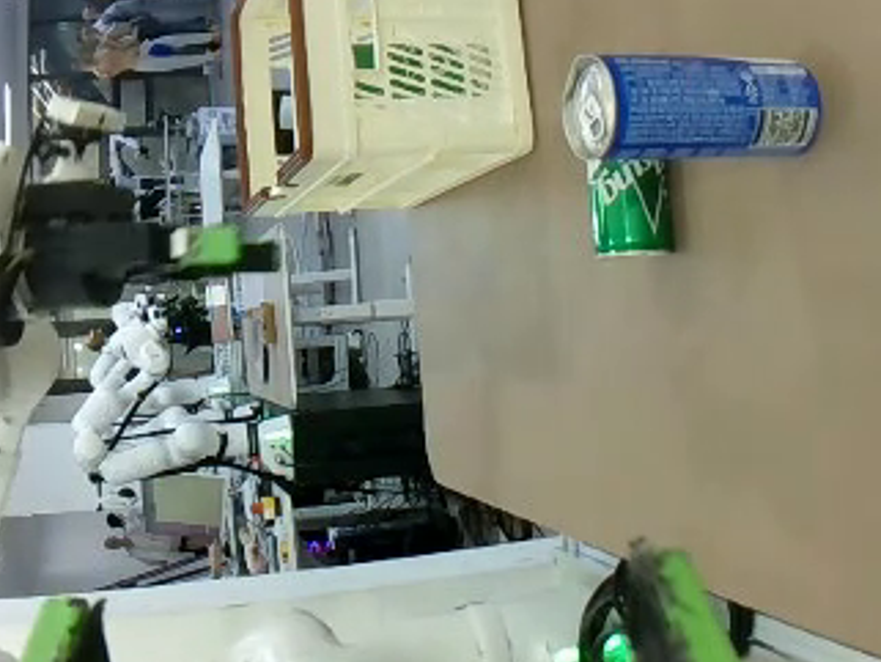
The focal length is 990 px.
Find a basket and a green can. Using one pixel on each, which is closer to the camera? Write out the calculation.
Basket: at (374, 17), depth ≈ 78.7 cm
Green can: at (632, 190), depth ≈ 62.2 cm
Compare the depths: 62.2 < 78.7
Answer: green can
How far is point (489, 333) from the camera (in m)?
0.974
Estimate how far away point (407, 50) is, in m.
0.803
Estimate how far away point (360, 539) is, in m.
3.552
